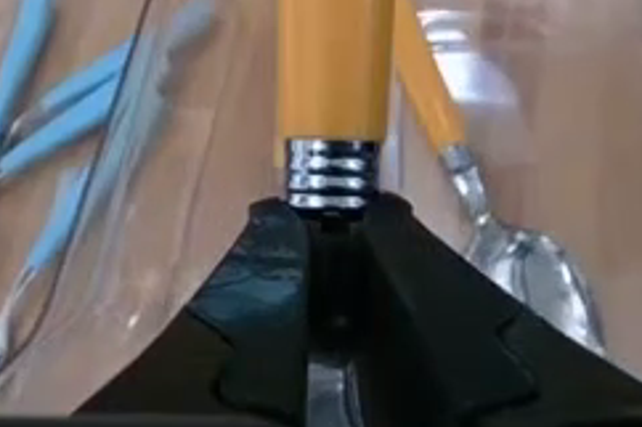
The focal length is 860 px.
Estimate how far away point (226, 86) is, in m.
0.38
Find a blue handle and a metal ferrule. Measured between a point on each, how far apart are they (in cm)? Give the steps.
Blue handle: pixel (80, 120), depth ≈ 38.5 cm
Metal ferrule: pixel (327, 168), depth ≈ 10.8 cm
Gap in the image plane ≈ 8.0 cm
Depth gap = 38.5 − 10.8 = 27.7 cm
Distance = √(gap in the image plane² + depth gap²) = √(8.0² + 27.7²) = 28.8 cm
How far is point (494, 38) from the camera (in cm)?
34.3
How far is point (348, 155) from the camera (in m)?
0.11
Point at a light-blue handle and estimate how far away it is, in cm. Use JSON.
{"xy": [33, 22], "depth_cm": 42.8}
